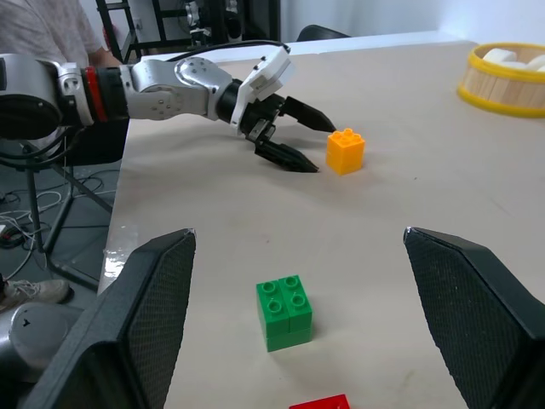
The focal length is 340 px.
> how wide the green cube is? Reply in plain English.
Width-wise, the green cube comes in at 3.3 centimeters.
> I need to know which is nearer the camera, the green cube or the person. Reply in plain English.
Of the two, the green cube and the person, the one nearest the camera is the green cube.
